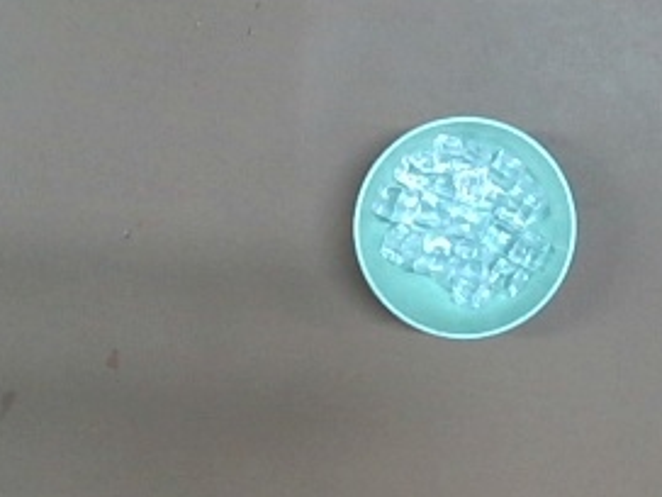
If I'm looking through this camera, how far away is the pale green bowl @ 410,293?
59.4 cm

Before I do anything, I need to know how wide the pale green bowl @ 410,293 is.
13.5 cm

